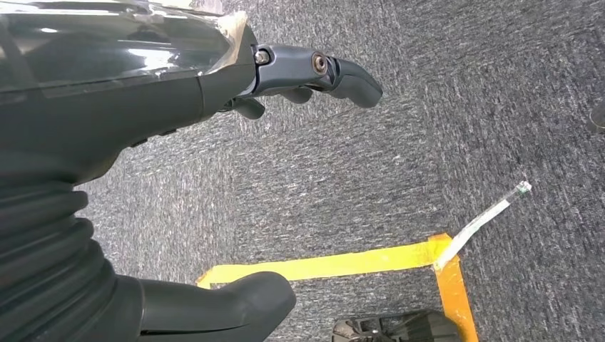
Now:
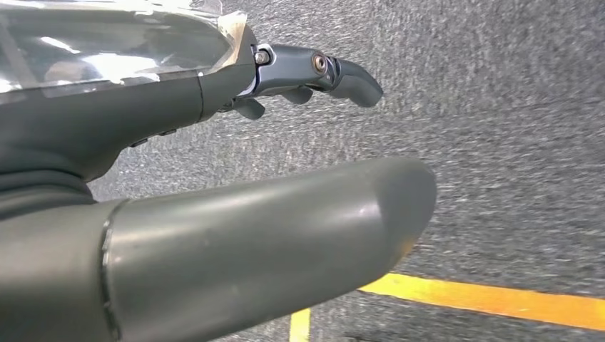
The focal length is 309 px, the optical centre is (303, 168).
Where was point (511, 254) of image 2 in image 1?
[445, 211]
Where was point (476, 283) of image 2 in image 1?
[422, 242]
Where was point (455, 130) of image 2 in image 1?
[383, 113]
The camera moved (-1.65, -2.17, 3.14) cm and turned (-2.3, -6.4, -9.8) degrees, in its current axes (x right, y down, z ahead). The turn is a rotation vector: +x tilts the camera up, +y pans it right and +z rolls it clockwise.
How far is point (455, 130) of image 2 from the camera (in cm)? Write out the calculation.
In image 1: (383, 113)
Lens distortion: small
With the camera's turn undone = (383, 113) rotated by (2.3, 6.4, 9.8) degrees = (431, 116)
Shift in x = 431 - 455 = -24 px
Pixels from centre = 431 - 303 = 128 px
Depth = (focal length * move right - pixels from centre * move ahead) / shift = (309 * (-1.65) - 128 * 3.14) / (-24) = (-509.85 - 401.92) / (-24) = -911.77 / (-24) = 38.0 cm
